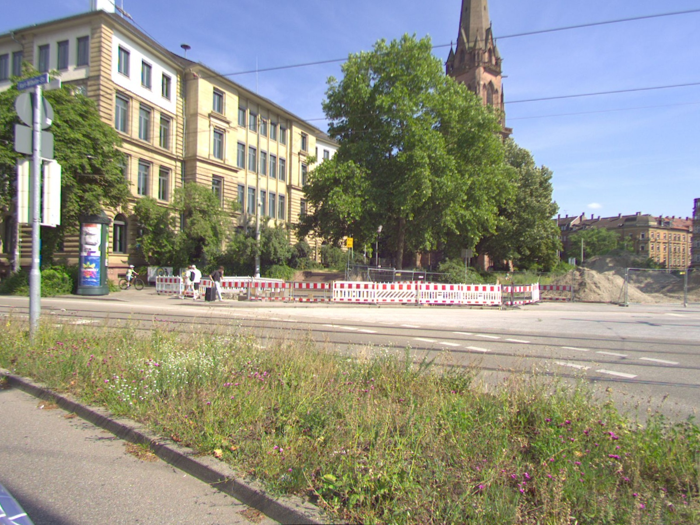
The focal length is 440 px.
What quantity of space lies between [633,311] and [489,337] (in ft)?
47.3

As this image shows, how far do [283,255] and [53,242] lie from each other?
13.9 metres

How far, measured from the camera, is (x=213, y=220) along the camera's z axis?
32922 mm

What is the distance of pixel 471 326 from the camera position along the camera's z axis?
12.6m

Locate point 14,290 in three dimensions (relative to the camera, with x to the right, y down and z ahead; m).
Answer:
(-19.19, 1.55, 24.01)

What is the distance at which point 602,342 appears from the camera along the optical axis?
10.0 meters

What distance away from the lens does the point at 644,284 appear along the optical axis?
115ft

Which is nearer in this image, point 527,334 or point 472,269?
point 527,334

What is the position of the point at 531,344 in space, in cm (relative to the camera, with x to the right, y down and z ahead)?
(396, 174, 977)

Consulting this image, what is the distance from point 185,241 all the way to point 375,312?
21170mm

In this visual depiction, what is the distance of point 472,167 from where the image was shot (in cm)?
3573

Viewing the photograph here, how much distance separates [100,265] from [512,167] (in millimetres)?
35819

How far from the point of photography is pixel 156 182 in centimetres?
3647

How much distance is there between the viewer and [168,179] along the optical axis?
38.3 m

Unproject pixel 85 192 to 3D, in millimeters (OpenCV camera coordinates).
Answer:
(-15684, -4048, 25117)

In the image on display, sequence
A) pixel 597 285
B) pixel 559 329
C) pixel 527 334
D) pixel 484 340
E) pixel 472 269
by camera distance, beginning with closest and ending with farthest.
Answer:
pixel 484 340 < pixel 527 334 < pixel 559 329 < pixel 597 285 < pixel 472 269

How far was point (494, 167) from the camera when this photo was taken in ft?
120

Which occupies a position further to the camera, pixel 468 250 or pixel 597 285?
pixel 468 250

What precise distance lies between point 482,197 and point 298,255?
73.6ft

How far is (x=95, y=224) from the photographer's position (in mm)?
23782

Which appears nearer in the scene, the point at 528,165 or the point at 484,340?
the point at 484,340

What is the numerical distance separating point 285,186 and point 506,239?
2544cm

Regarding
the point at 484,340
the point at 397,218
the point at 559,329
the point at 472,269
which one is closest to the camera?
the point at 484,340
